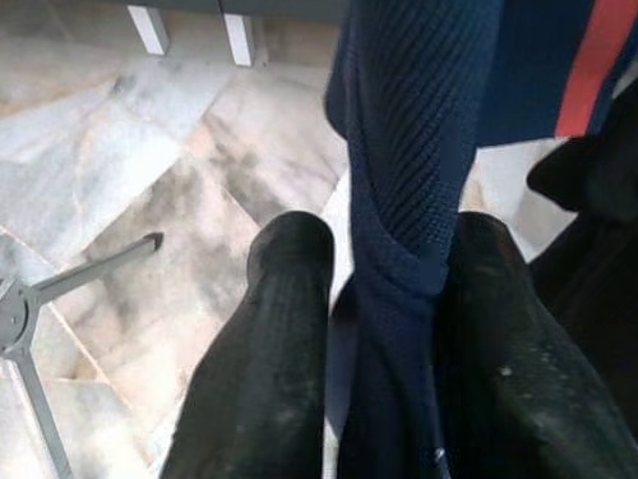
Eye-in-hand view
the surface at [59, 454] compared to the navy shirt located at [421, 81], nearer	The navy shirt located at [421, 81].
